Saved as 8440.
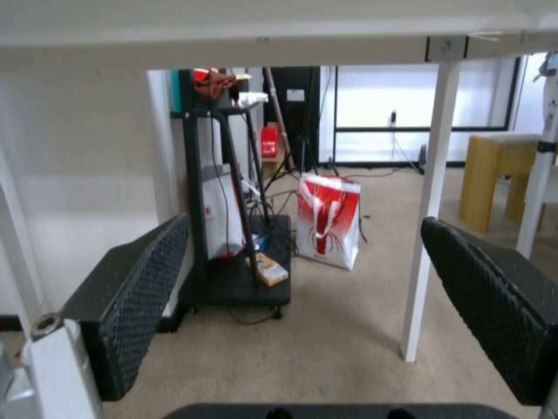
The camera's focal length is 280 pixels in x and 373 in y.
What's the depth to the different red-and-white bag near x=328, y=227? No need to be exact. about 132 centimeters
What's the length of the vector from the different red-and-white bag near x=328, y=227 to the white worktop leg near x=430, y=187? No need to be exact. about 61 centimeters
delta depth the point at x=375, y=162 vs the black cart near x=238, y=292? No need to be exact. about 191 centimeters
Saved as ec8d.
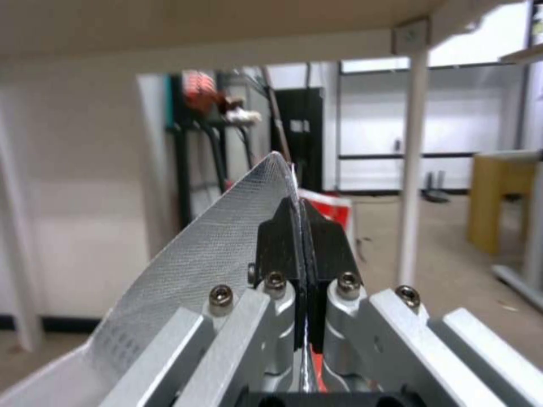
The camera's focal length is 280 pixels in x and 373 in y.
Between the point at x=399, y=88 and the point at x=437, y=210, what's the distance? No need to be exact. about 99 centimeters
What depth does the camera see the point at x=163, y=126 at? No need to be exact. about 105 centimeters
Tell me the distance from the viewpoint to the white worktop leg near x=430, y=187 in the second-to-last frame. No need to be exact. about 75 centimeters
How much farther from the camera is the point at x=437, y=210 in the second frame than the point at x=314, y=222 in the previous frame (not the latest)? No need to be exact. 103 centimeters
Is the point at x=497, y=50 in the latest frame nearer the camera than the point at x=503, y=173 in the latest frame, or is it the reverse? the point at x=503, y=173 in the latest frame
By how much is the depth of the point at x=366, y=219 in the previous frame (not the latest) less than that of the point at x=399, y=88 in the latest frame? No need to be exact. 86 centimeters
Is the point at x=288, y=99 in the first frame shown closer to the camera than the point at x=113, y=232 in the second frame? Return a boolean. false
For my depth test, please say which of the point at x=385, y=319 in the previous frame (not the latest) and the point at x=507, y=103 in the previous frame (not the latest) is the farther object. the point at x=507, y=103 in the previous frame (not the latest)
